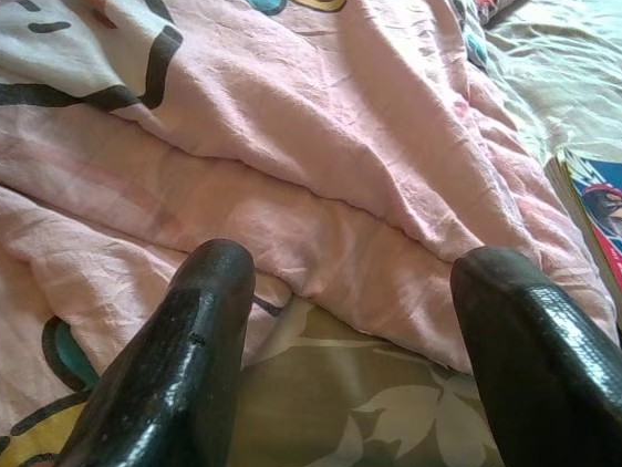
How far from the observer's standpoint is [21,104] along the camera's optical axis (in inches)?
7.52

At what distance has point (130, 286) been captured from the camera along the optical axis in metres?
0.182

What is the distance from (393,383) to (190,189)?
14.1 centimetres

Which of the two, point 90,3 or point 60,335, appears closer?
point 60,335

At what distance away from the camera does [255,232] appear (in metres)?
0.216

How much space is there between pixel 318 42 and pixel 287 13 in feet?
0.103

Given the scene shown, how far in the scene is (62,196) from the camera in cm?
19.0

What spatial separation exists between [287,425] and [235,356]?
0.162 metres

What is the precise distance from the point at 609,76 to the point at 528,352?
1.631 feet

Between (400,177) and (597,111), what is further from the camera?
(597,111)

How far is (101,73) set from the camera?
0.204m

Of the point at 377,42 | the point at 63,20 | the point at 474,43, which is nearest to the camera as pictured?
the point at 63,20

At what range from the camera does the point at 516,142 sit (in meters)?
0.316

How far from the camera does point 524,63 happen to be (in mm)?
447

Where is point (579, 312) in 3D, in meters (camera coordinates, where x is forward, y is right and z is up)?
(0.067, 0.042, -0.012)

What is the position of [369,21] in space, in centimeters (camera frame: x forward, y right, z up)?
(30.2, 3.9, 14.4)

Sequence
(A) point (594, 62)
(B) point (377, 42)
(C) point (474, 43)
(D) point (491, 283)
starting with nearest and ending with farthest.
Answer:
1. (D) point (491, 283)
2. (B) point (377, 42)
3. (C) point (474, 43)
4. (A) point (594, 62)

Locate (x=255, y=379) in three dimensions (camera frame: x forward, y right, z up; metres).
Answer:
(0.222, -0.028, -0.073)

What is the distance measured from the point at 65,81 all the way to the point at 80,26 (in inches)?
1.40

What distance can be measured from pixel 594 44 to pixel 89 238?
56.7cm

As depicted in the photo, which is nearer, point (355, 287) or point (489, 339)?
point (489, 339)

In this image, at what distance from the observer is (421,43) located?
0.340m

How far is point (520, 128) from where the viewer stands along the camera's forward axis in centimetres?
36.7
